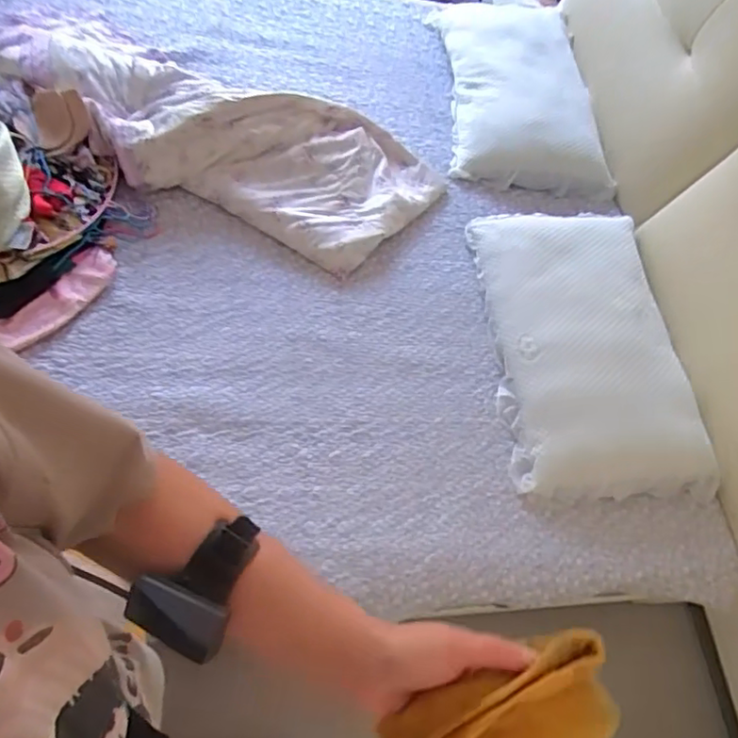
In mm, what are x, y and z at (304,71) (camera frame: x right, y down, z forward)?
(-168, -782, 1557)

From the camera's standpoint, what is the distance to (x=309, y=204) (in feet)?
4.381

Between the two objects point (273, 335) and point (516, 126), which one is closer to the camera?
point (273, 335)

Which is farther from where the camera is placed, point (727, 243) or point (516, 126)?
point (516, 126)

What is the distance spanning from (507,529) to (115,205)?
1.036 meters

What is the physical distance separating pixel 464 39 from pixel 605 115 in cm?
46.0

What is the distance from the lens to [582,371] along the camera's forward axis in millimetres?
1254

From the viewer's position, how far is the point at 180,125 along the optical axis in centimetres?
124.6

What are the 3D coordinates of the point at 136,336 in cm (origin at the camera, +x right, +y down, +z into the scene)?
(-45.4, -6.4, 115.0)

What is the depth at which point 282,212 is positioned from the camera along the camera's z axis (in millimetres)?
1309

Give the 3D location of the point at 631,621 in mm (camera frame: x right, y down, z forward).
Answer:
(679, 653, 1522)

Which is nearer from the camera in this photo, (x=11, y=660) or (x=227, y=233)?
(x=11, y=660)

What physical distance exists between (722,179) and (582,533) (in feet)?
2.813

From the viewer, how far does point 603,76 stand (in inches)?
66.19

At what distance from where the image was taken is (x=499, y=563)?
1.122 meters

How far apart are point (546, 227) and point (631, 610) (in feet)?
3.338

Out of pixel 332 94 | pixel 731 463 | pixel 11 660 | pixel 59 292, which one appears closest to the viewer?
pixel 11 660

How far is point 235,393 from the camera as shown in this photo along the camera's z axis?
1143mm

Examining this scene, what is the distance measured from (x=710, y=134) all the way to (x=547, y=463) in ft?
3.185

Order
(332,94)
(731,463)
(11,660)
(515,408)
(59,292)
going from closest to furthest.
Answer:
1. (11,660)
2. (59,292)
3. (515,408)
4. (731,463)
5. (332,94)

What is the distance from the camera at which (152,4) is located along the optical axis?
1546mm

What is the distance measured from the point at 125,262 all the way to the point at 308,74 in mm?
737

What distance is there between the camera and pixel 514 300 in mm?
1337
